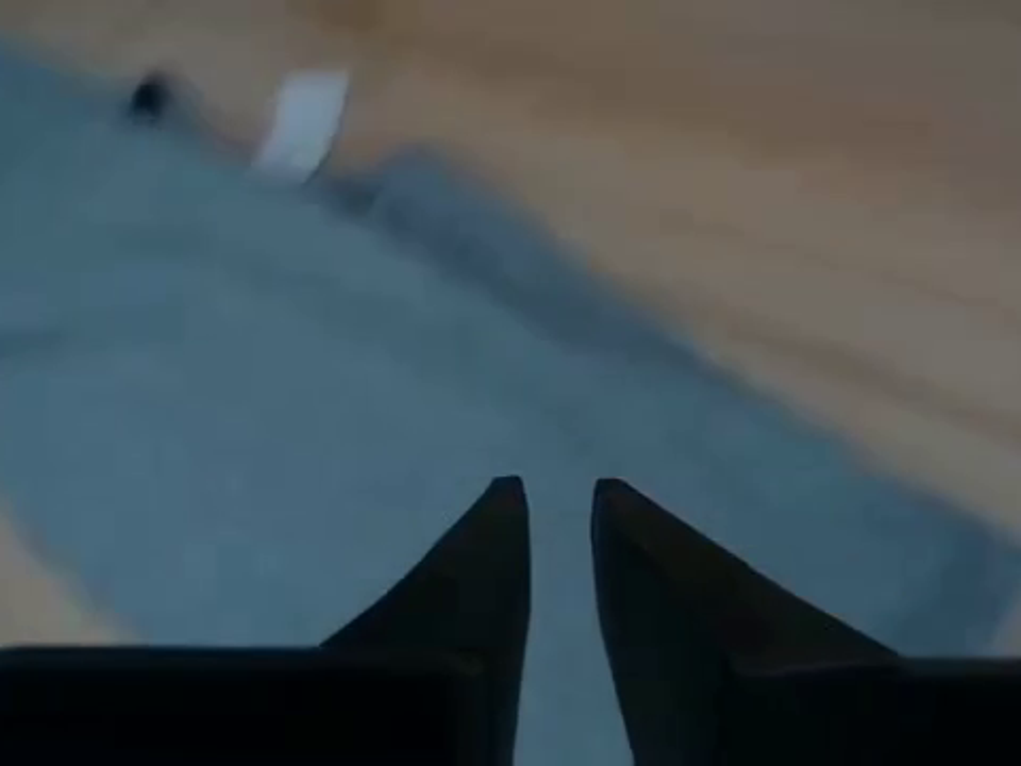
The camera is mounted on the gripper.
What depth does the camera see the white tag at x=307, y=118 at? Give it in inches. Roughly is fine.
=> Roughly 12 in.
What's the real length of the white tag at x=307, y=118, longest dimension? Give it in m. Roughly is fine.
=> About 0.05 m, I think.
